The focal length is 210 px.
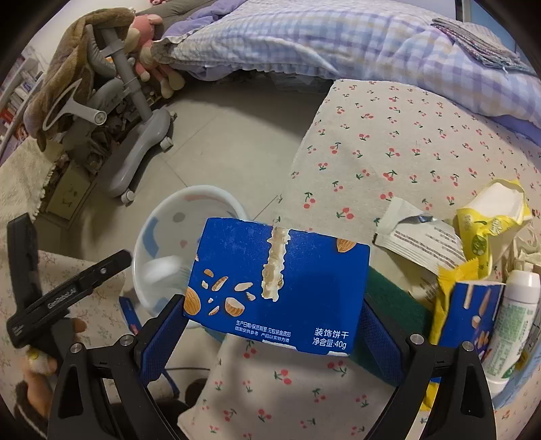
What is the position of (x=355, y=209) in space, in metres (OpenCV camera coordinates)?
(0.079, -0.027, 0.186)

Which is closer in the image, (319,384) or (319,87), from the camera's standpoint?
(319,384)

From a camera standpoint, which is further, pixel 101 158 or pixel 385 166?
pixel 101 158

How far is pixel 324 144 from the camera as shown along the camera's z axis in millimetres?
231

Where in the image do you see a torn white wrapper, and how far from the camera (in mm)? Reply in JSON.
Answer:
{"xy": [419, 237], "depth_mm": 130}

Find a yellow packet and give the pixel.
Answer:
[490,220]

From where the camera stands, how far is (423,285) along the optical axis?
0.13m

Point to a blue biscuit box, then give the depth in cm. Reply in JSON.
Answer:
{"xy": [276, 288], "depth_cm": 9.4}

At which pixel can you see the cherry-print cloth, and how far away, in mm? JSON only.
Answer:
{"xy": [389, 142], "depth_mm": 198}

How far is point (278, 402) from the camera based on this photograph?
141mm

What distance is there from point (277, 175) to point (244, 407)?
1.949 ft

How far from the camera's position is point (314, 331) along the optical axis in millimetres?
86

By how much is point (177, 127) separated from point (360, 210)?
44.17 inches

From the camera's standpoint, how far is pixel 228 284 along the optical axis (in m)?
0.10

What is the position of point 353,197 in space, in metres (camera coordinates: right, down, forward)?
(0.079, -0.041, 0.191)

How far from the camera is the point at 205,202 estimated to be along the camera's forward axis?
29.2 cm

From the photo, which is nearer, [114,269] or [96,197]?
[114,269]

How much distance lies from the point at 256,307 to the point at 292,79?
93.6 centimetres

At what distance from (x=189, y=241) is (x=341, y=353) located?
33.4 centimetres

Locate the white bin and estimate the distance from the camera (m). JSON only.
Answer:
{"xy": [162, 234], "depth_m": 0.298}

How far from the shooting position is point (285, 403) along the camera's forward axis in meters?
0.14

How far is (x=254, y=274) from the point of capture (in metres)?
0.10
